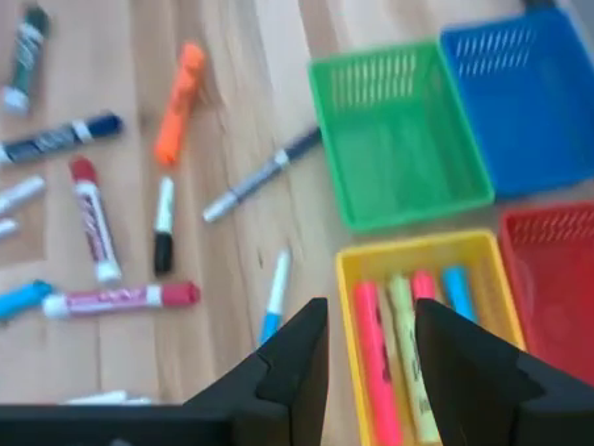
[request] Reading the picture as a north-up map, is the pink marker at (174, 295) further north than the orange marker at (188, 76)?
[reply] no
[request] Cropping away the upper part of the picture bit by bit, which of the orange marker at (188, 76) or the pink marker at (174, 295) is the last to remain?
[reply] the pink marker
[request] Relative to the pink marker at (174, 295), is a leftward gripper move in the camera view a move toward or away from it?
[reply] toward
[request] Should a centred tool travel towards or away from the right side of the frame to grab the pink marker at (174, 295)?
[reply] away from
